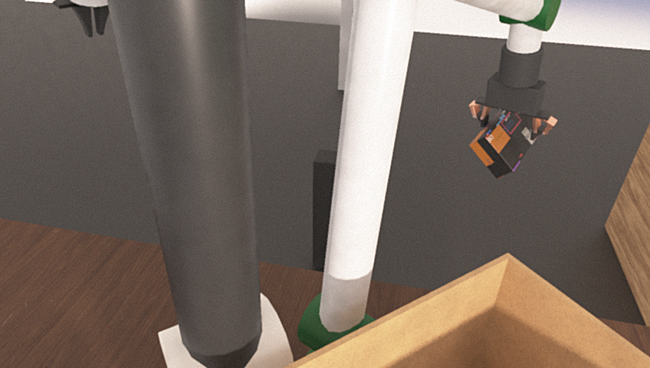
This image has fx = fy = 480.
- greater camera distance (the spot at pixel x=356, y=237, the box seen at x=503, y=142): The box seen at x=503, y=142
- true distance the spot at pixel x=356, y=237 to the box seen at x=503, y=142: 512mm
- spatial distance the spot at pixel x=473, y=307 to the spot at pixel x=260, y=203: 1738mm
